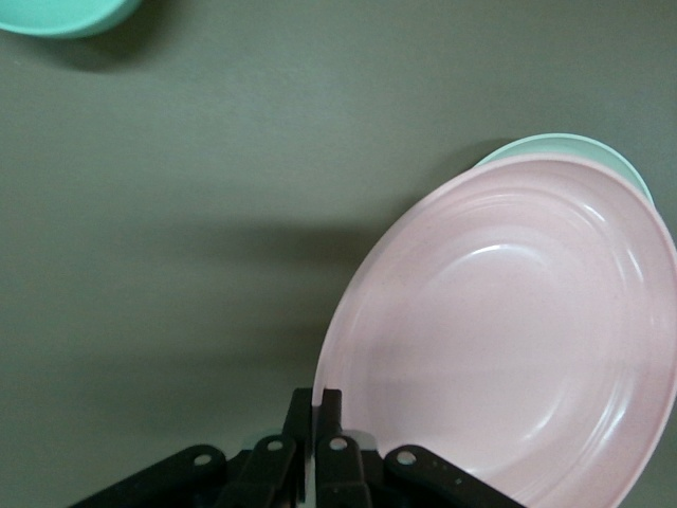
I'm trying to figure out how much farther back the point at (x=216, y=57) is than the point at (x=548, y=308). Any idea? Roughly is fine.
9cm
I'm trying to figure out how much farther back the point at (x=639, y=445) is than the point at (x=394, y=343). Any idea? Roughly is fine.
3cm
what is distance of the point at (x=414, y=93) to the camera
Roughly is fine.
30cm
Distance of the point at (x=416, y=155) from camera < 17cm? (Y/N)
N
In this picture, how far from the camera is the point at (x=65, y=230)? Roughly is fine.
30cm
Report the point-to-point distance between the point at (x=548, y=308) and the point at (x=639, y=445). Roughly is fine.
8cm
